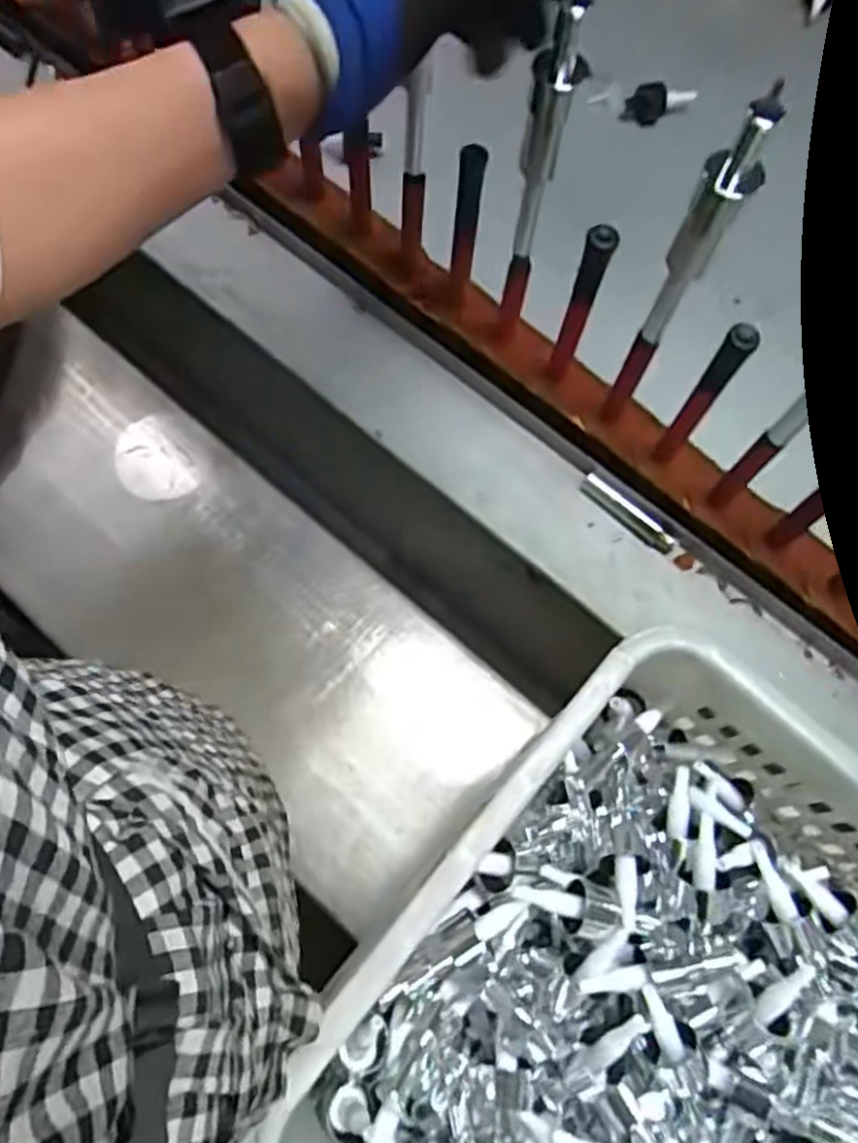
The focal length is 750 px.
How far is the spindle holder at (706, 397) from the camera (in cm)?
50.4
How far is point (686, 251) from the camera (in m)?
0.45
